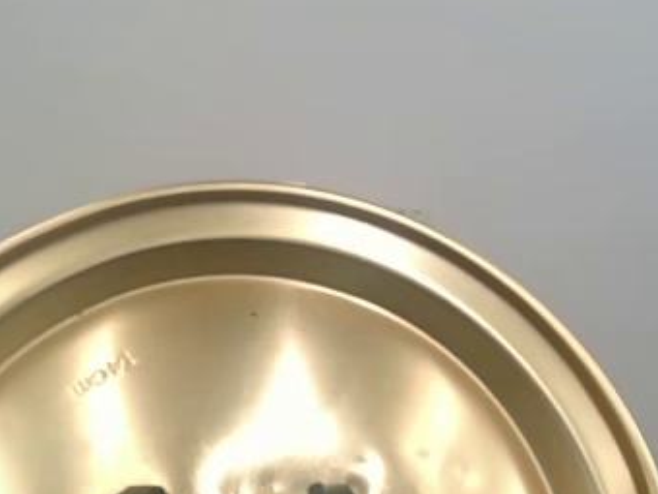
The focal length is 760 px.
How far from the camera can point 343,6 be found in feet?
1.152

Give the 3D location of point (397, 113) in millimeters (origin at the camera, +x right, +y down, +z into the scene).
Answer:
(31, -60, 354)

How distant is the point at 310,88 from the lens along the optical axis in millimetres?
352

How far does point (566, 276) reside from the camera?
362mm

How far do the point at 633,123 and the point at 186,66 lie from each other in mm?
208

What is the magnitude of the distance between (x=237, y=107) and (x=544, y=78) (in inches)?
5.59

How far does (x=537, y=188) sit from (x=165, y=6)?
188mm

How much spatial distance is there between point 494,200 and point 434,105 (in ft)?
0.169

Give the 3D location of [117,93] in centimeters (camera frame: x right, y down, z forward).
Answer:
(-9.6, -6.8, 34.7)

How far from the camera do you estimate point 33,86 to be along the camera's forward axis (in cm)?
34.5

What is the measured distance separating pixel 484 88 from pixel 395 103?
4.2 cm

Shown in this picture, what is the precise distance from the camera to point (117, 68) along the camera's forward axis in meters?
0.348

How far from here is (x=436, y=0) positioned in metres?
0.352

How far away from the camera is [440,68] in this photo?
1.164 ft

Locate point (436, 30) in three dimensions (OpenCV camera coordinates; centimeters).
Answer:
(4.8, -9.7, 35.3)

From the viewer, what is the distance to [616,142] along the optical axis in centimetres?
36.0

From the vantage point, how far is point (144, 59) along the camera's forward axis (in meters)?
0.349
